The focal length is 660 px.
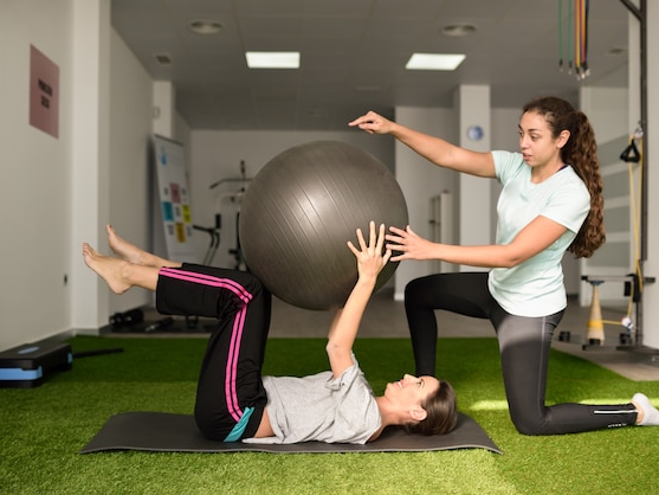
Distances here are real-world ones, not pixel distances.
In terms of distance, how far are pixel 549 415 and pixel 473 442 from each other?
0.33 m

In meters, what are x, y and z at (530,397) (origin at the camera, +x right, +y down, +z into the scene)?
(0.68, 0.51, 2.22)

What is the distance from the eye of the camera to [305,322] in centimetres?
608

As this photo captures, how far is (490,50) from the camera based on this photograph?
6.57m

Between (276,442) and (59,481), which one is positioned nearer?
(59,481)

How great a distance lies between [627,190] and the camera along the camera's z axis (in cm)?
719

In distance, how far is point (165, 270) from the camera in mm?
2014

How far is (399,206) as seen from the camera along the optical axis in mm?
2008

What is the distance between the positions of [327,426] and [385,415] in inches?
7.4

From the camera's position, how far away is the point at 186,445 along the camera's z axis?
203 cm

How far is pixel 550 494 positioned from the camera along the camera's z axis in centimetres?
172

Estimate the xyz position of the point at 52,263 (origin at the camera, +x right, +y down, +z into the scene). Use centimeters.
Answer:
(-192, 11, 457)

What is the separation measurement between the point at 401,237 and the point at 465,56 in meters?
5.31

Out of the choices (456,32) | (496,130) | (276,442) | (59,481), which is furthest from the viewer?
(496,130)

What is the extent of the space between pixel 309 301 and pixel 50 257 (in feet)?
10.2

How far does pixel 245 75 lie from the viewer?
24.3ft

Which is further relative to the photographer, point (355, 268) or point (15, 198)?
point (15, 198)

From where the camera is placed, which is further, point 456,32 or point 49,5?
point 456,32

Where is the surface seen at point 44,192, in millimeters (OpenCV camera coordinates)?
(-1898, -366, 4379)

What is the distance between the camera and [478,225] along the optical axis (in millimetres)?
7962

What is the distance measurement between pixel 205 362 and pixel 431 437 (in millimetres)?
780

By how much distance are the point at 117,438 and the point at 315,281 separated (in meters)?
0.82

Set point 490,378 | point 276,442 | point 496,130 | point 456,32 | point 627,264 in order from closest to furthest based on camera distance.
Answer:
point 276,442 → point 490,378 → point 456,32 → point 627,264 → point 496,130
